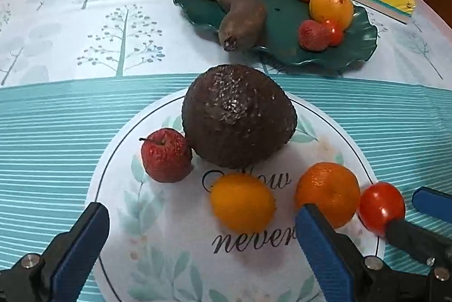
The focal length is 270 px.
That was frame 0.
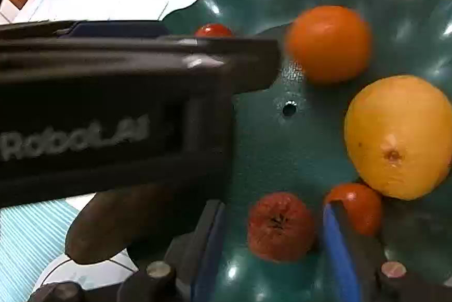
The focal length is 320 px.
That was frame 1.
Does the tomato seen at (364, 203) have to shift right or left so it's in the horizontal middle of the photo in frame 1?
left
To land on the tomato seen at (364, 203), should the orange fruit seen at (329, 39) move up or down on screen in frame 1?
down
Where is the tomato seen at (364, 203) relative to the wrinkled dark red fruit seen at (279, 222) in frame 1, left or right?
right
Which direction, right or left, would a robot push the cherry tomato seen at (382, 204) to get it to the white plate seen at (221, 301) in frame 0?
left
